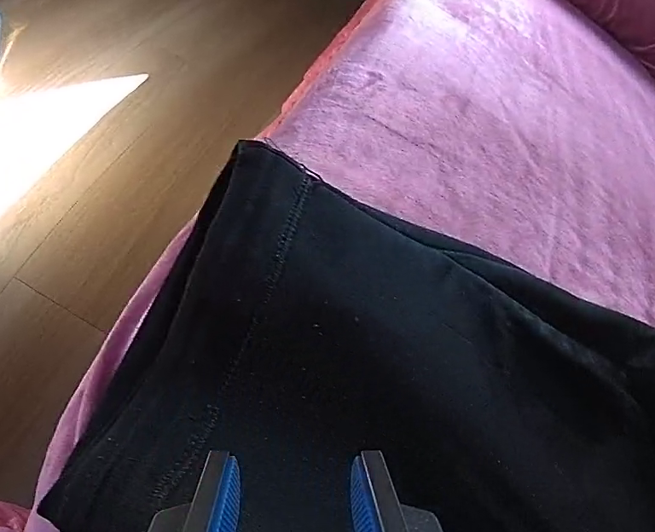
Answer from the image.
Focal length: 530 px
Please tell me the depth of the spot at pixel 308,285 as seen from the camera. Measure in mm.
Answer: 217
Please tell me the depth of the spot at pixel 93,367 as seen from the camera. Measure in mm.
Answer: 212
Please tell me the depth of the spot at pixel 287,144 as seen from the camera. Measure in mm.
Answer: 331
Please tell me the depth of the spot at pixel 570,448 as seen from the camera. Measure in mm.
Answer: 244
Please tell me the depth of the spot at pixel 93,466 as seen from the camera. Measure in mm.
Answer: 140
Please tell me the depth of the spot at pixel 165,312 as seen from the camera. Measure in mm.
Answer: 214
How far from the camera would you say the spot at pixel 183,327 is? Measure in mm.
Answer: 198
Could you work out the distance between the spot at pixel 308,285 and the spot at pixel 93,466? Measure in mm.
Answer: 113
